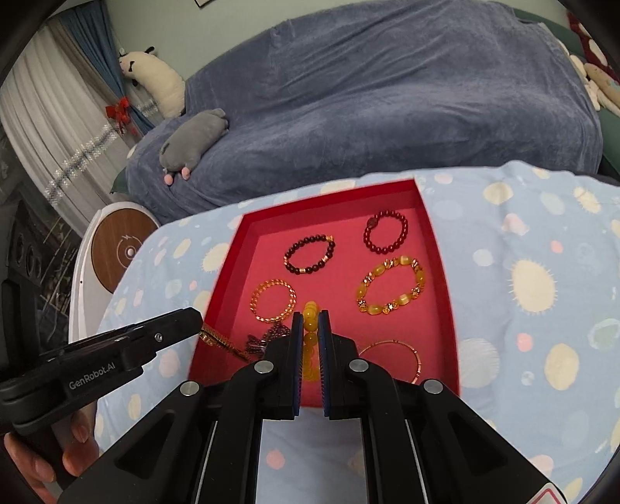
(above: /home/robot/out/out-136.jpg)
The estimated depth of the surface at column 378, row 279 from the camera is 0.249 meters.
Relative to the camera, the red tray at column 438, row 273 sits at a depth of 0.194 meters.
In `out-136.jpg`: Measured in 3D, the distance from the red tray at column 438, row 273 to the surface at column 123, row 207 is 1.283 meters.
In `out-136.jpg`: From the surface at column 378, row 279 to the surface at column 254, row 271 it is 0.168 meters.
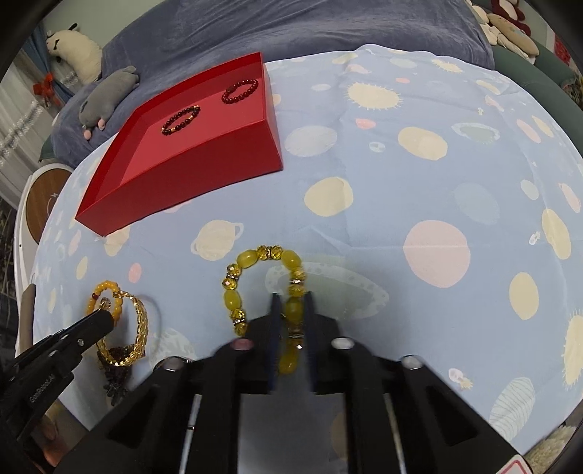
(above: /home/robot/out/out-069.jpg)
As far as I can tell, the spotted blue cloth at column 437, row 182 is 0.140 meters from the camera.
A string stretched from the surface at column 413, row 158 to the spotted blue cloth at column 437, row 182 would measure 0.029 meters.
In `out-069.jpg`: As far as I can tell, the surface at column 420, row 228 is 0.129 meters from the camera.
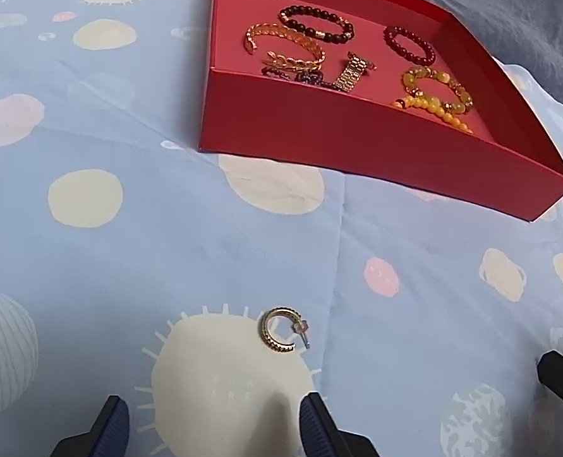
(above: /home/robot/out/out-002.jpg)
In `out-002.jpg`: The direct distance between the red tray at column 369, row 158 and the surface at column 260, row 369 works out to 0.119 meters.
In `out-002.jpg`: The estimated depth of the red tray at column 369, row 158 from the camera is 0.196 meters.
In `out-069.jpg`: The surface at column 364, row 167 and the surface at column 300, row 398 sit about 0.163 meters from each other.
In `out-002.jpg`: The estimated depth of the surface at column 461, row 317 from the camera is 0.177 meters.
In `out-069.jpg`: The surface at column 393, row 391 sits 0.063 meters from the camera.
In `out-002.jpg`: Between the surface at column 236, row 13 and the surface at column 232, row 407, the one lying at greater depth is the surface at column 236, row 13.
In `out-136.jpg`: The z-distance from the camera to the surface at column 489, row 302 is 0.183 meters.
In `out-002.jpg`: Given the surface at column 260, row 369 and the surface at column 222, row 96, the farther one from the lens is the surface at column 222, row 96.
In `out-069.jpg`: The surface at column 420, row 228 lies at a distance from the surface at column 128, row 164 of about 0.375 meters.
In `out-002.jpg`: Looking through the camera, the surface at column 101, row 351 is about 0.121 meters away.
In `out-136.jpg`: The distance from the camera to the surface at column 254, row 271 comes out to 0.325 meters.
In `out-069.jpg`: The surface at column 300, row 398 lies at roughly 0.104 meters from the camera.
